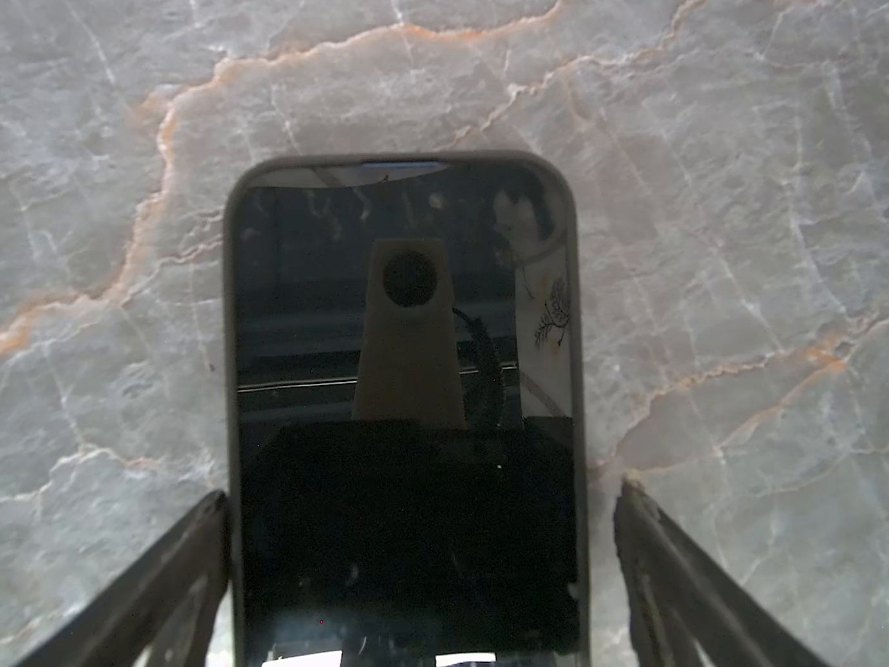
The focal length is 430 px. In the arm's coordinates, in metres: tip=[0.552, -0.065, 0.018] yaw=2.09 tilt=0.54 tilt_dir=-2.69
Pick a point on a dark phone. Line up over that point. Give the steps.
Dark phone: at (403, 343)
Spot straight below the gripper: (417, 517)
Gap right in the picture ≈ -0.002 m
Gap up in the picture ≈ 0.036 m
Picture right, in the arm's axes = (cos(yaw), sin(yaw)) = (cos(2.09), sin(2.09)) = (-0.496, 0.868)
Picture up, in the arm's axes = (-sin(yaw), cos(yaw)) = (-0.868, -0.496)
Move = gap right × picture right + gap up × picture up = -0.002 × (-0.496, 0.868) + 0.036 × (-0.868, -0.496) = (-0.030, -0.020) m
Goal = tip + move = (0.552, -0.065) + (-0.030, -0.020) = (0.522, -0.085) m
Distance to move = √((-0.030)² + (-0.020)²) = 0.036 m
Lined up before the move (within 0.02 m)? 0.036 ≥ 0.02, so no
